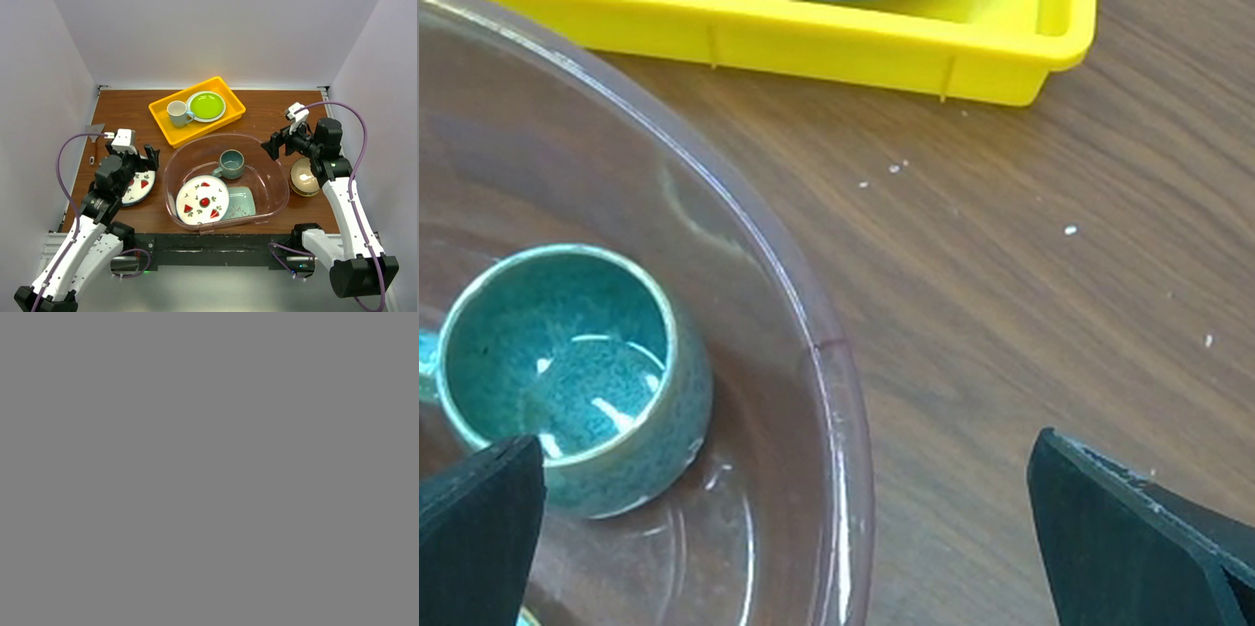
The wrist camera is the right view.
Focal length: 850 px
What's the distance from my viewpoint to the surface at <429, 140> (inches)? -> ~14.4 in
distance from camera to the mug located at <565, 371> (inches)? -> ~15.3 in
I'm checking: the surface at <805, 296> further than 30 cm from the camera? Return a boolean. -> false
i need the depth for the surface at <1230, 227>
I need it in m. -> ~0.445 m
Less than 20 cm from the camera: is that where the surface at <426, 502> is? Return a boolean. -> true
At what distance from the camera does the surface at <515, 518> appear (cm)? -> ~13.1 cm
